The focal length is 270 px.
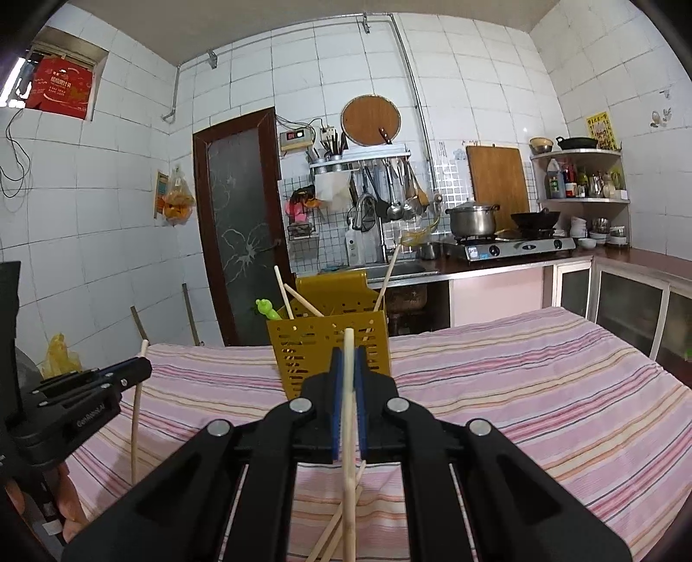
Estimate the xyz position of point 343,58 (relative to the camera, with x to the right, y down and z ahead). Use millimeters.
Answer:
(-23, -1559, 1346)

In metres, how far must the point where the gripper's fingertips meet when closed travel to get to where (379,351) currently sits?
0.203

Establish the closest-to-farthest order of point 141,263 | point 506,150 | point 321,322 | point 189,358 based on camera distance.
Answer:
point 321,322
point 189,358
point 141,263
point 506,150

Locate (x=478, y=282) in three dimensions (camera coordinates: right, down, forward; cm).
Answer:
(57.9, -0.5, 106.9)

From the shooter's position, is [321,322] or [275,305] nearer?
[321,322]

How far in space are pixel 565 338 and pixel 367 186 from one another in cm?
133.7

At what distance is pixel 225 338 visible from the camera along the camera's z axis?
182.1cm

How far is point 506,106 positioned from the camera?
1348 millimetres

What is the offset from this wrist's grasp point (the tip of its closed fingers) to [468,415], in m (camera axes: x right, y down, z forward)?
(0.141, 0.117, 0.131)

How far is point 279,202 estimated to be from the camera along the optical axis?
1.585 m

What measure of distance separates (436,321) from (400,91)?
1.456 metres

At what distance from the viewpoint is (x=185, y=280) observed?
5.676 feet

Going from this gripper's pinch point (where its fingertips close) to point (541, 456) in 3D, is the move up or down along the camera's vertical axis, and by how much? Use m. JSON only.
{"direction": "down", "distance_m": 0.132}

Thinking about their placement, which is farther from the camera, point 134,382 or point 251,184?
point 251,184

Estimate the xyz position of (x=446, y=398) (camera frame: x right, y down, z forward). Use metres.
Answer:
(0.128, 0.148, 0.306)

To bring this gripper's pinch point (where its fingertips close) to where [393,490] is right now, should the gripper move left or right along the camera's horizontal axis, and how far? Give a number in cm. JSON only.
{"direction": "right", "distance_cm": 4.1}

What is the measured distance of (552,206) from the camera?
1.427 metres

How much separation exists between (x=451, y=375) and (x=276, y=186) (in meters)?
1.546

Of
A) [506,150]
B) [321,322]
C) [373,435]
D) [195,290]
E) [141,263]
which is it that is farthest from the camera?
[195,290]

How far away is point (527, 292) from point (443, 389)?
1.092 meters

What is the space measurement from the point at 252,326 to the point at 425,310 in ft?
3.932

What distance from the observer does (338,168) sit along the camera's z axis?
1.443 meters

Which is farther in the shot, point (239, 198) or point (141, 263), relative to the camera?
point (239, 198)

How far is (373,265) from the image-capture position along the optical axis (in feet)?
4.895

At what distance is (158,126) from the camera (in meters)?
1.346

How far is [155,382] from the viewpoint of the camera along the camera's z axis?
1.311ft

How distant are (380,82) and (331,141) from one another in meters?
0.564
